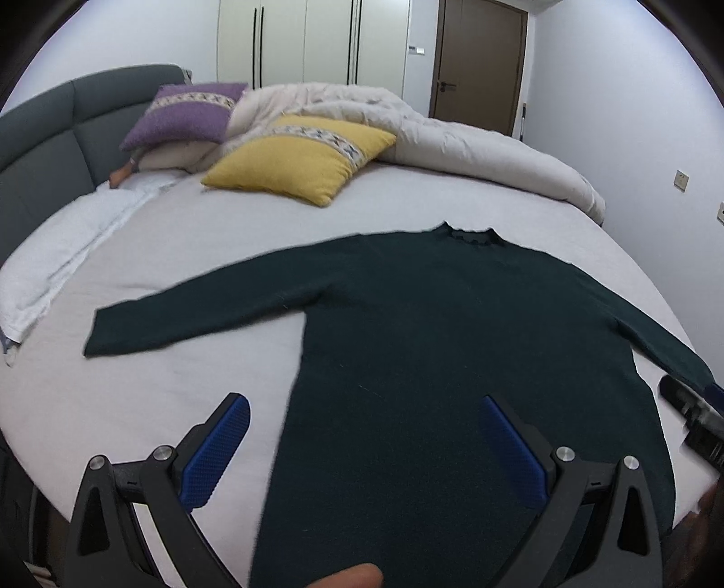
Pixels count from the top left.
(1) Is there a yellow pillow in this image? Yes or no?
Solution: Yes.
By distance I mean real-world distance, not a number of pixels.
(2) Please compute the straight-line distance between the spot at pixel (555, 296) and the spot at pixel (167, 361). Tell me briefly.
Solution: Just about 51.8 cm.
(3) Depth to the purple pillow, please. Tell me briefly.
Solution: 70.4 cm from the camera.
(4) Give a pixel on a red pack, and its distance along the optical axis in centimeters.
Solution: I can't find the red pack in this picture.
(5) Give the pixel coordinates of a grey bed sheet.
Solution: (181, 253)
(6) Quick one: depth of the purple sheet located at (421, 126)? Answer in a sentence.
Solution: No purple sheet in view, so I can't say.
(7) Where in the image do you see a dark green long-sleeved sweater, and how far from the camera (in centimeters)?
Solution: (453, 344), 28.0 cm
